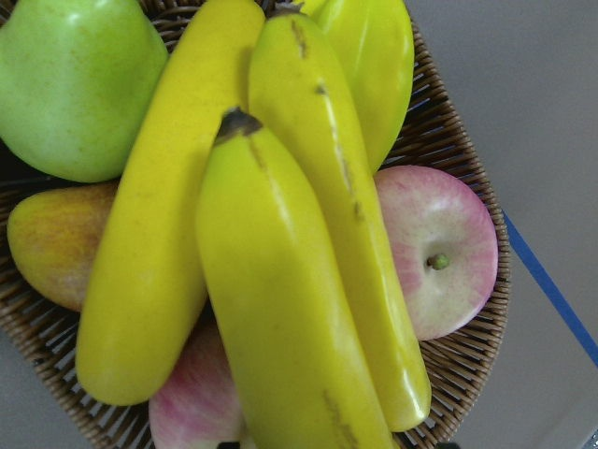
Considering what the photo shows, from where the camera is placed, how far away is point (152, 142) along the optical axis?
138mm

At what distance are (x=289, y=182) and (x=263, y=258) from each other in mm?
22

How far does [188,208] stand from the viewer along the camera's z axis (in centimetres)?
13.4

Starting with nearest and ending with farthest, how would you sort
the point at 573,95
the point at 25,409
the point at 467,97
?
the point at 25,409
the point at 467,97
the point at 573,95

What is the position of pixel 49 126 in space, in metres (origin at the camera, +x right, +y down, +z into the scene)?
(-0.089, -0.034, 0.153)

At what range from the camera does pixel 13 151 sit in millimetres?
166

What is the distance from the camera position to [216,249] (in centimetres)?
11.9

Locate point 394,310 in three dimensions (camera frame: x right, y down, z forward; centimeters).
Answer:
(3.3, 3.0, 14.8)

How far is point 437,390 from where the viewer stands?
236 millimetres

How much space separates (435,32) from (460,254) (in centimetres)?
15.3

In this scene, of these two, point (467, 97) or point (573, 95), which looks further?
point (573, 95)

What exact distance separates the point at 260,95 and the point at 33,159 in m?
0.09

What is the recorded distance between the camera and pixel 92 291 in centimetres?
13.8

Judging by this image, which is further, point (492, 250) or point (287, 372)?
point (492, 250)

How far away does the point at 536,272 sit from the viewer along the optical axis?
296 millimetres

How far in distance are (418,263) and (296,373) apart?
0.288 feet

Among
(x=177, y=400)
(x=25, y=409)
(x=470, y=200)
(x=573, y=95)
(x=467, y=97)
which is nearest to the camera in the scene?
(x=177, y=400)

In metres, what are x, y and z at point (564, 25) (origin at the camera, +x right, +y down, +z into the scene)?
(0.180, -0.134, 0.291)

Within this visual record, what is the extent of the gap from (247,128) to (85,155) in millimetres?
79

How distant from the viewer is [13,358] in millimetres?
213

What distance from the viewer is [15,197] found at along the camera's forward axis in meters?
0.19

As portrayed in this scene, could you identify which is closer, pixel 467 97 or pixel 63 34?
pixel 63 34
